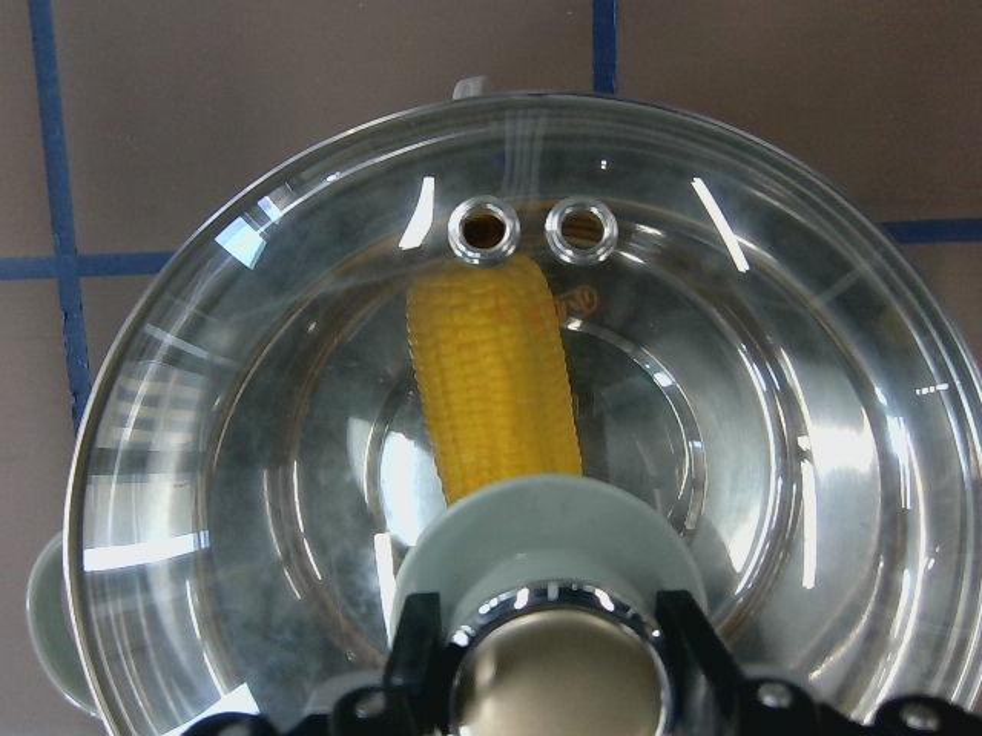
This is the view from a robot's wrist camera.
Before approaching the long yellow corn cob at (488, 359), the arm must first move 0.6 inches left and 2.2 inches up.
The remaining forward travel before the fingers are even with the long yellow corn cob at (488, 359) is 2.8 inches.
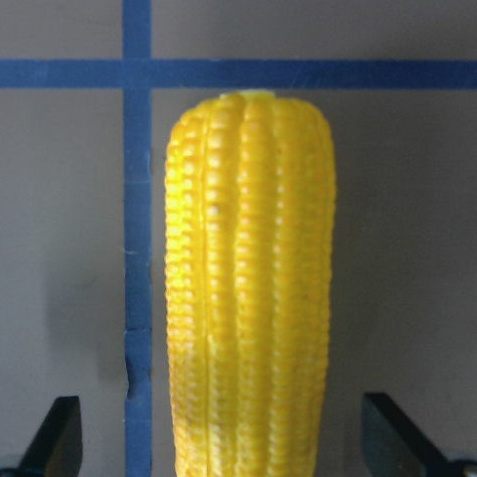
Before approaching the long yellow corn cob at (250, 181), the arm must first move 0.2 inches right and 3.0 inches up.
